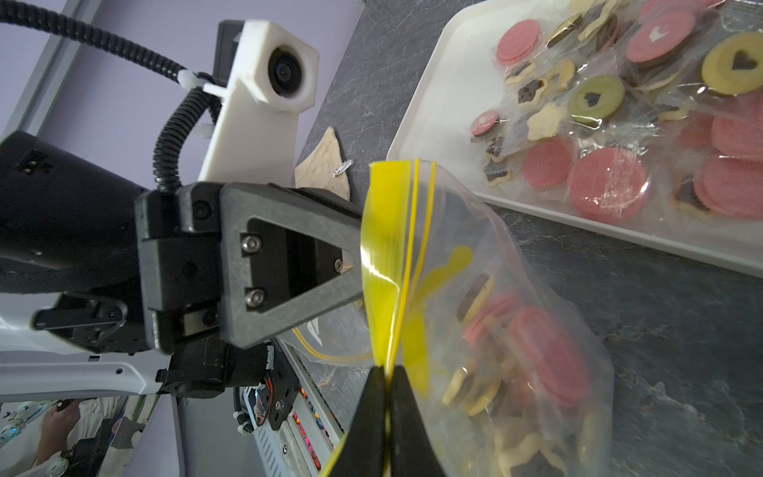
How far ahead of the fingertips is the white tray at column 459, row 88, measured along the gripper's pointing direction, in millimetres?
approximately 315 millimetres
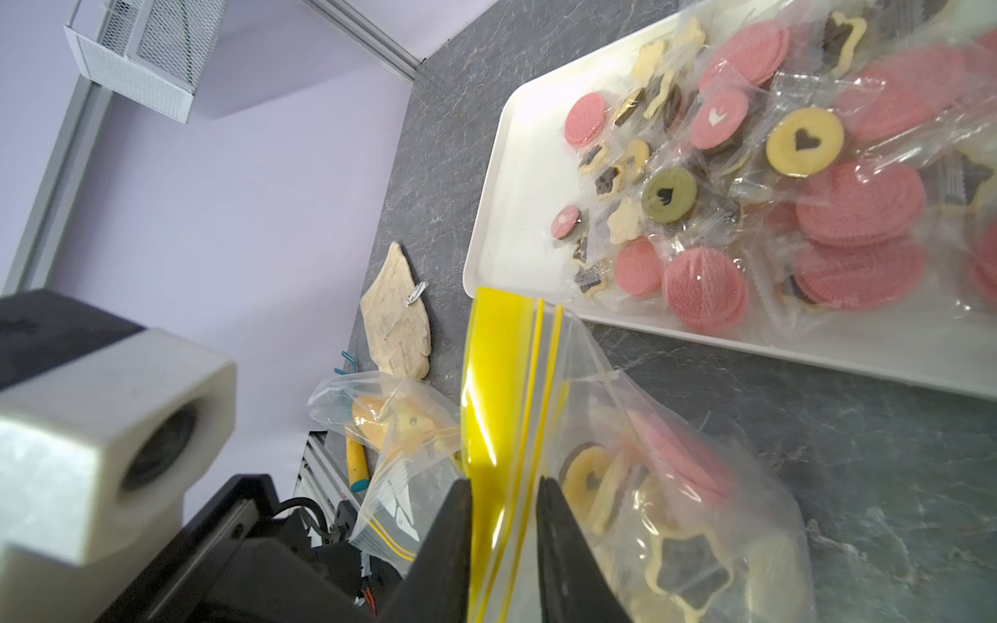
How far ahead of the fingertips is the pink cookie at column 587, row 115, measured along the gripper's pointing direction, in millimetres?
approximately 297 millimetres
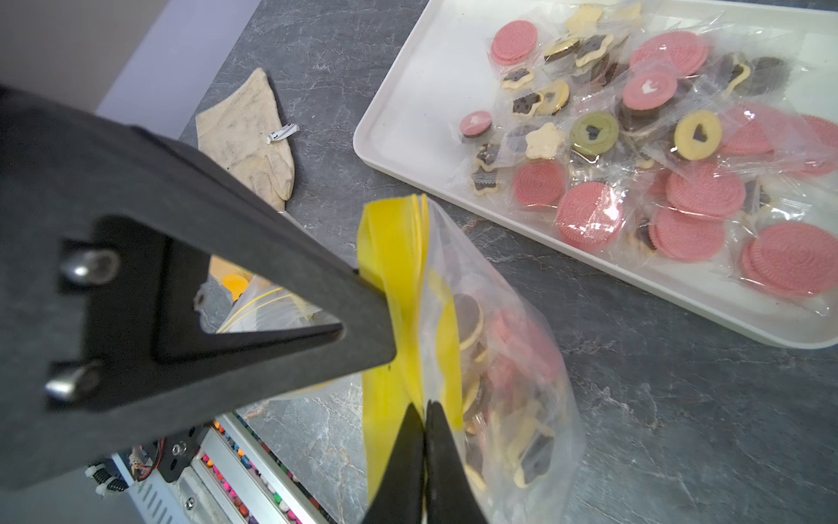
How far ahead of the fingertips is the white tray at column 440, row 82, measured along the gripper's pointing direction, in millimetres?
approximately 308 millimetres
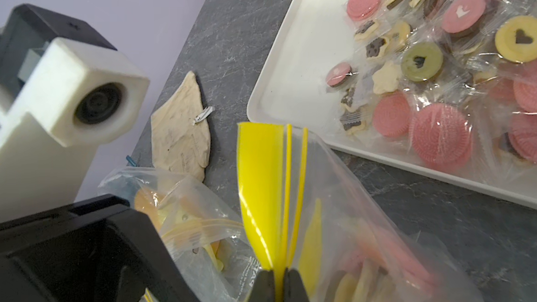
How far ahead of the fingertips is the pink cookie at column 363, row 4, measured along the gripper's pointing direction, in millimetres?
approximately 320 millimetres
